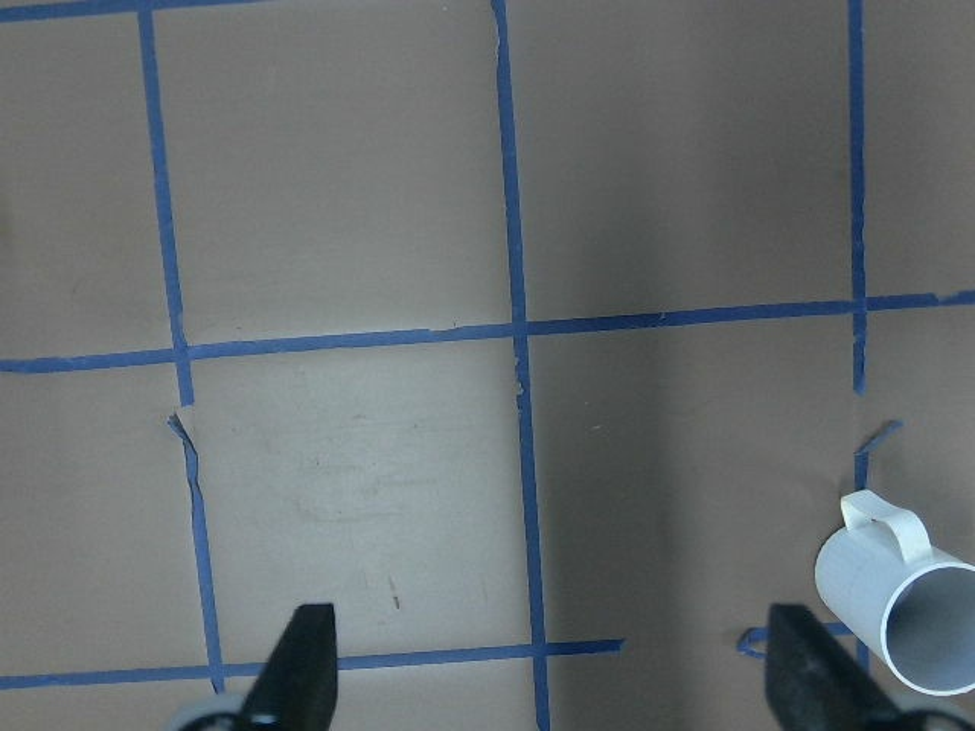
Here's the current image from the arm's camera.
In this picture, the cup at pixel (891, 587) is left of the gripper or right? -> Confirmed: right.
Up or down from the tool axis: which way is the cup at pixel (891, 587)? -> It's down.
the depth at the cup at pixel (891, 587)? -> About 428 millimeters.
